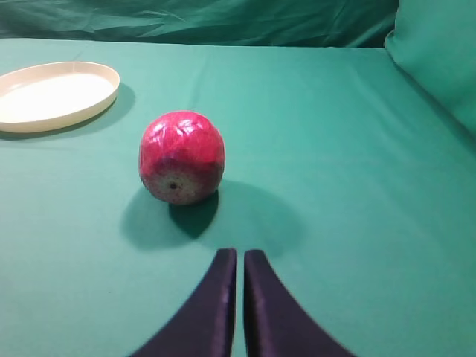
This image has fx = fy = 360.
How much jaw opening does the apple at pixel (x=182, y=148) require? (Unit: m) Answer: ~0.070 meters
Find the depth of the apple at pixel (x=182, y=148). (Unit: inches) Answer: ~11.4 inches
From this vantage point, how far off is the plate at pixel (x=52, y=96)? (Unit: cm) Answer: ~51.7 centimeters
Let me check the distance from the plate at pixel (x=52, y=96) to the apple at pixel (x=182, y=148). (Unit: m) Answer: ~0.326 meters
